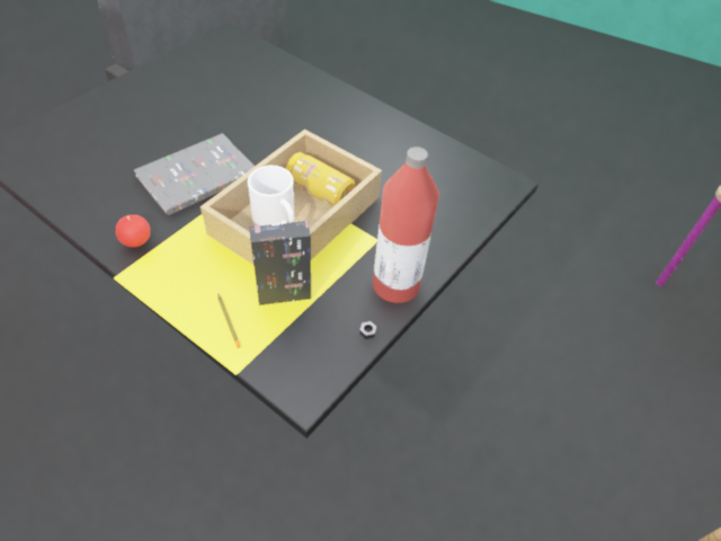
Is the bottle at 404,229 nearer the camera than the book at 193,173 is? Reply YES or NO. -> YES
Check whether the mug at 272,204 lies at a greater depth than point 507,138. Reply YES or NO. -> NO
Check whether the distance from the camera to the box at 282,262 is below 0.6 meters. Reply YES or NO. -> NO
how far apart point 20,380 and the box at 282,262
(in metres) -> 1.3 meters
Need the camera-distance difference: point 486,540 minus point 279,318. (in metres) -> 0.5 meters
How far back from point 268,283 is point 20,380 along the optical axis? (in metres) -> 0.8 meters
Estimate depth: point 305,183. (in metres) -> 1.2 meters
